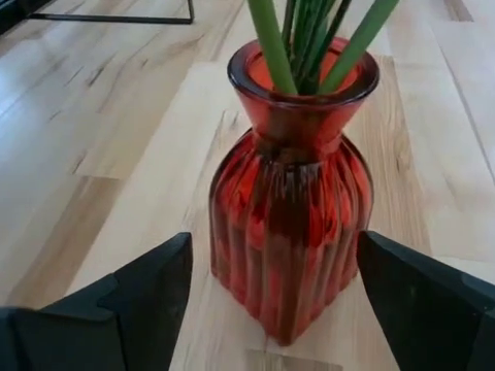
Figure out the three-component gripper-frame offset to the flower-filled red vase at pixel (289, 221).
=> right: 0.004 meters; up: 0.007 meters; forward: 0.005 meters
